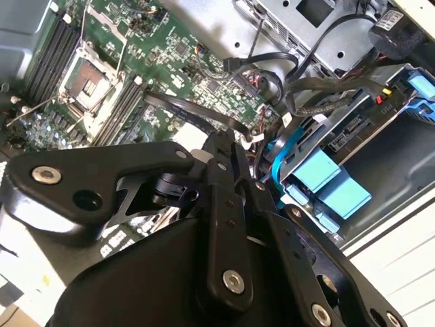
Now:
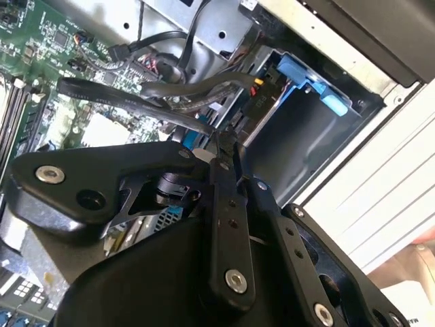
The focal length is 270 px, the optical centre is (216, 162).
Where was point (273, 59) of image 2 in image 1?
[402, 74]
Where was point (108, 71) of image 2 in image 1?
[213, 80]
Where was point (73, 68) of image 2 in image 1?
[184, 74]
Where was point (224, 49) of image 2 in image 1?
[339, 67]
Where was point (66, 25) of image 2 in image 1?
[189, 38]
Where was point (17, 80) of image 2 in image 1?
[137, 77]
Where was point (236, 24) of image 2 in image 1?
[357, 46]
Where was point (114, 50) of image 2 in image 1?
[228, 61]
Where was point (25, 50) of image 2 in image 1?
[149, 54]
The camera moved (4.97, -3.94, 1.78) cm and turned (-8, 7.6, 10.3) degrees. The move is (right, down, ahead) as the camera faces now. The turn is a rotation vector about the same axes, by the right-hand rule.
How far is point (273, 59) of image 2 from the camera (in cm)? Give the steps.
Match in image 1: (402, 74)
Lens distortion: small
Without the rotation = (402, 74) rotated by (8, -7.6, -10.3) degrees = (342, 10)
Disparity in x = 342 - 273 = 69 px
Pixels from centre = 342 - 216 = 126 px
Depth = (focal length * move right - pixels from centre * move ahead) / disparity = (270 * 4.97 - 126 * 1.78) / 69 = (1341.9 - 224.28) / 69 = 1117.62 / 69 = 16.2 cm
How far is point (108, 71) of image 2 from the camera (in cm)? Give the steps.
Match in image 1: (213, 80)
Lens distortion: small
Without the rotation = (213, 80) rotated by (8, -7.6, -10.3) degrees = (157, 41)
Disparity in x = 157 - 108 = 49 px
Pixels from centre = 157 - 216 = -59 px
Depth = (focal length * move right - pixels from centre * move ahead) / disparity = (270 * 4.97 - (-59) * 1.78) / 49 = (1341.9 - (-105.02)) / 49 = 1446.92 / 49 = 29.5 cm
